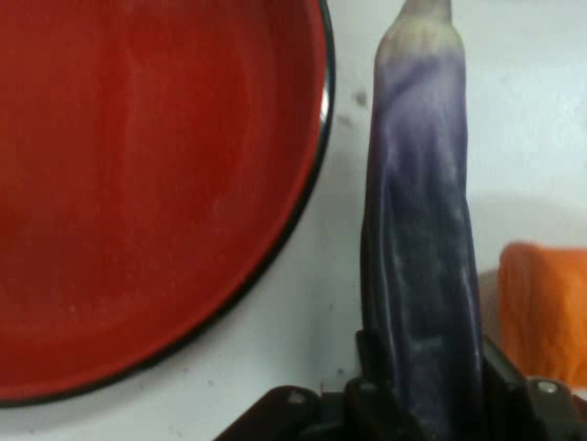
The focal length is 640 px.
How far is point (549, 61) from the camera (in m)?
0.27
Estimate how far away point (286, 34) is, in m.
0.26
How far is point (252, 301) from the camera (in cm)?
26.0
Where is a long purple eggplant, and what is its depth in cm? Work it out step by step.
Pixel: (418, 232)
Edges: (362, 238), (471, 230)
Span in the image = √((471 - 362)² + (238 - 230)²) = 109 px
Physical span ≈ 2.9 cm
Depth = focal length · physical span / span in the image = 640 · 2.9 / 109 = 17.0 cm
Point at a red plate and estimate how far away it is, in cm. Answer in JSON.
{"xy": [129, 190], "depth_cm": 26.4}
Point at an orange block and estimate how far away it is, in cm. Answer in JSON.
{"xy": [576, 311], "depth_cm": 19.4}
